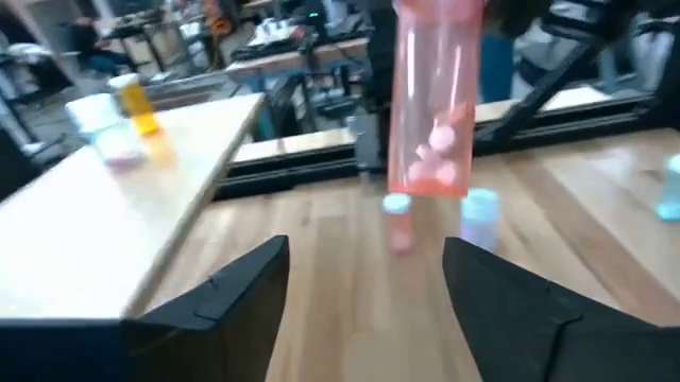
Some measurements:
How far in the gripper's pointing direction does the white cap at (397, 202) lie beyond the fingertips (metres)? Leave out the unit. 0.213
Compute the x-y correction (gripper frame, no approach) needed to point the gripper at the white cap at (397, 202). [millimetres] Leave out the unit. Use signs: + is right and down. (42, 65)
